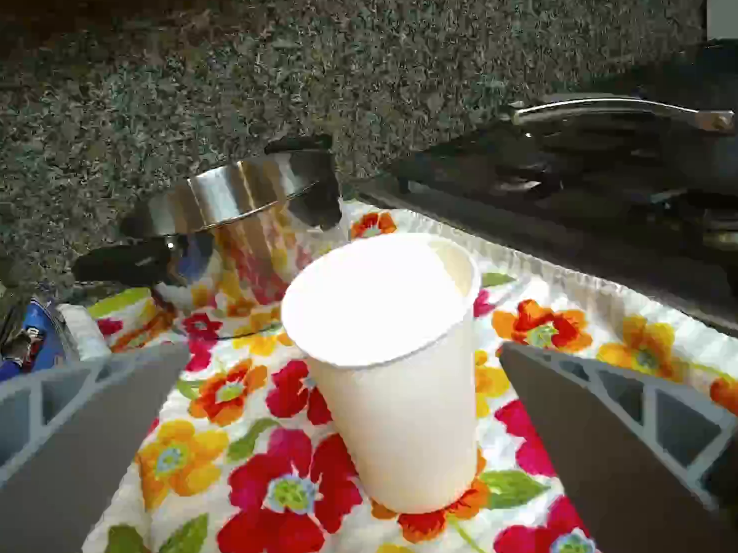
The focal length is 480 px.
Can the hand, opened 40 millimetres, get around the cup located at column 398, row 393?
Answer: No
